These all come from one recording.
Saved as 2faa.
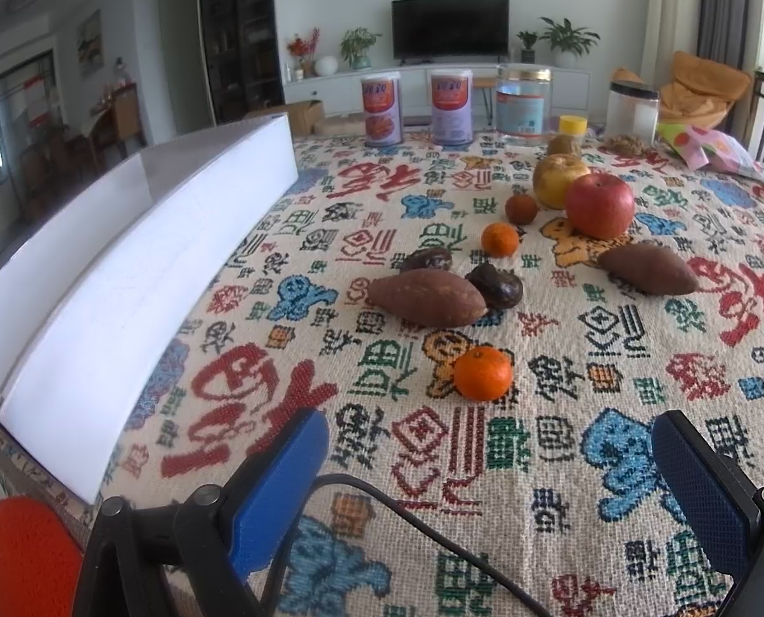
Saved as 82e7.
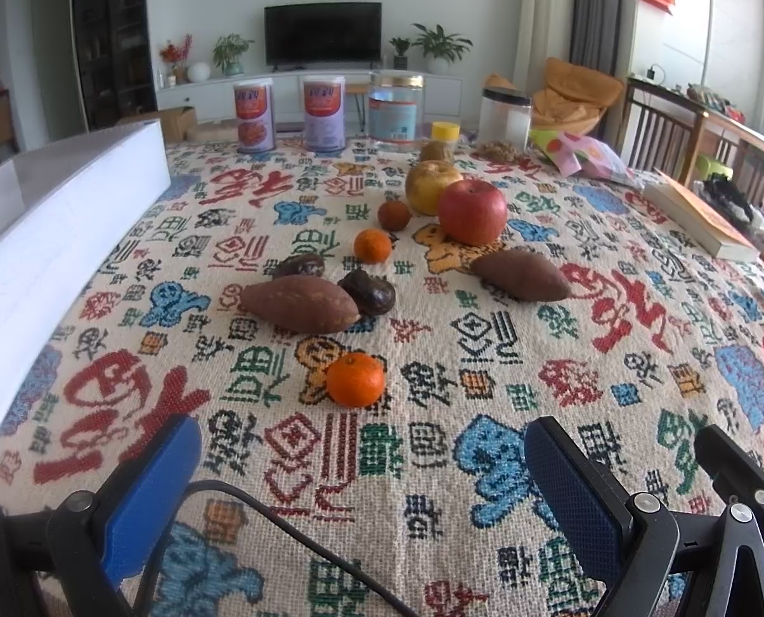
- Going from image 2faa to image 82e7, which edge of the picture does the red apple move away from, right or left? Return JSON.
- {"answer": "right"}
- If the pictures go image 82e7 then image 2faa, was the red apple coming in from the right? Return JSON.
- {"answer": "no"}
